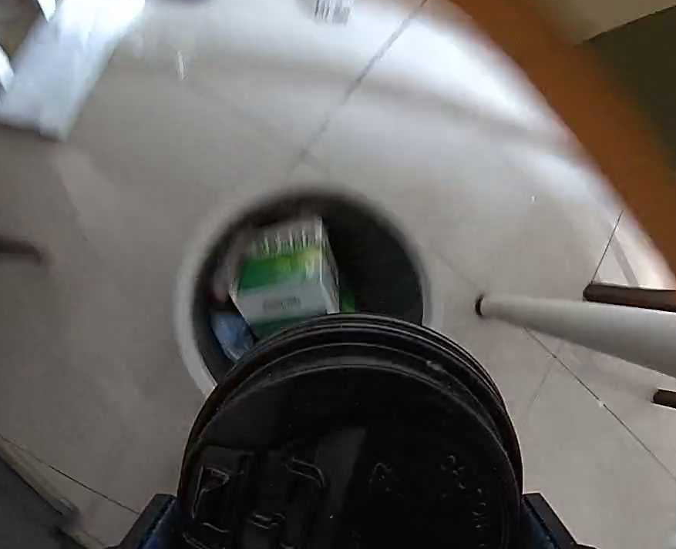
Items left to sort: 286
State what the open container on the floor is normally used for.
It is normally used for collecting trash.
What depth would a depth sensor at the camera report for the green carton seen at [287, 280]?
Close to 17 inches.
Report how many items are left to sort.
There are 286 items left to sort.
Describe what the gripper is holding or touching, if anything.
The gripper is holding a round black plastic object with raised markings on it.
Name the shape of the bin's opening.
Round
